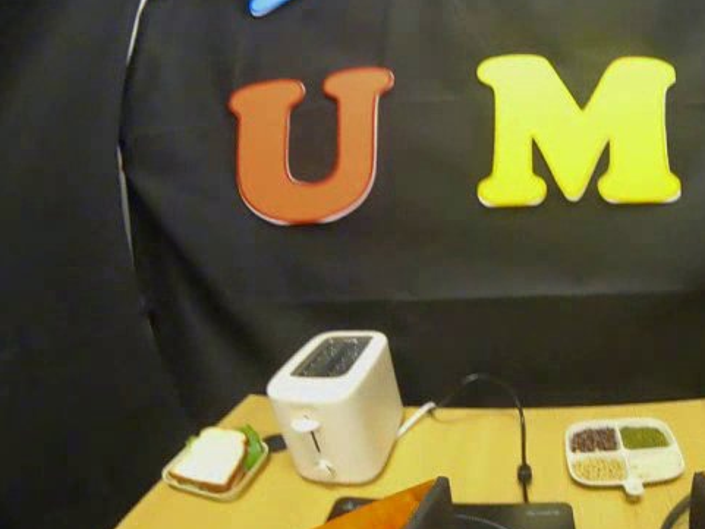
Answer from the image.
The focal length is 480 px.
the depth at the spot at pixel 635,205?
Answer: ~0.620 meters
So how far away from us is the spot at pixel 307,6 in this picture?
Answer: ~0.751 meters
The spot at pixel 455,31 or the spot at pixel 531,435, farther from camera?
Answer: the spot at pixel 455,31
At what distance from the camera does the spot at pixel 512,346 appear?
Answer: ~0.714 meters
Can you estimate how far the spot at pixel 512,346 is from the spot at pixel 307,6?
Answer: ~0.783 meters
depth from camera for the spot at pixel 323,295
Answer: ~0.810 meters
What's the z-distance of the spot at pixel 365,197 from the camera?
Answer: ~0.769 meters
